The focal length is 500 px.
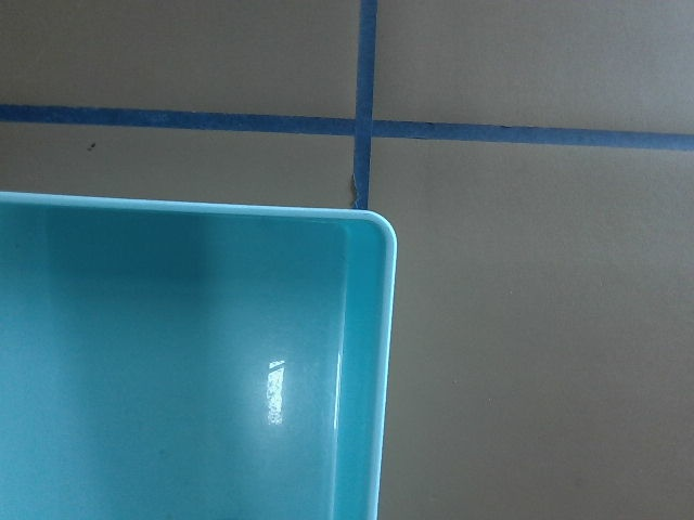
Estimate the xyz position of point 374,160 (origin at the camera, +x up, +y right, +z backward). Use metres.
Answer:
(0.061, 0.016, -0.313)

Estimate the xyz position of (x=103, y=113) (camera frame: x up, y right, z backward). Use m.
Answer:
(0.086, -0.144, -0.296)

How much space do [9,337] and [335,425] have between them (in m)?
0.208

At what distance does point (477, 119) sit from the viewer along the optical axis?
0.316 metres

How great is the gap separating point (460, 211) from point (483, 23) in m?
0.116

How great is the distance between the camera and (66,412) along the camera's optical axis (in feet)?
1.022

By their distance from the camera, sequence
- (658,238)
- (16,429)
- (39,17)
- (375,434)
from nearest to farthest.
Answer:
(375,434) → (39,17) → (16,429) → (658,238)

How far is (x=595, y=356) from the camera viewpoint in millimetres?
343

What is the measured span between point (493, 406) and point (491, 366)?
2.8 cm

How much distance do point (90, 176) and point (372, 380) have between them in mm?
207

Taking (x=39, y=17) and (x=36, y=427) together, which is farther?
(x=36, y=427)

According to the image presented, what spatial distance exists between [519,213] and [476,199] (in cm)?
3.1

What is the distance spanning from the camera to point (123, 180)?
0.301 m

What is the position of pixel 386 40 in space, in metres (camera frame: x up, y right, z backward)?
(0.133, 0.023, -0.305)

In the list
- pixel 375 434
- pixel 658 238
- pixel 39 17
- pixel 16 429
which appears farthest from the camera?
pixel 658 238

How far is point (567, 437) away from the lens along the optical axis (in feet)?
1.142

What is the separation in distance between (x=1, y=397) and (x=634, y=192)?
0.422 meters

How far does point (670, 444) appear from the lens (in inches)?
13.99

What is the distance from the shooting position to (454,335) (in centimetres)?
33.2

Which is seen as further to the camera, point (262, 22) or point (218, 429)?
point (218, 429)

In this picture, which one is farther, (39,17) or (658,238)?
(658,238)

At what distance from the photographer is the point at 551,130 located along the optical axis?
0.320 metres

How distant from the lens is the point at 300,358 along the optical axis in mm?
321
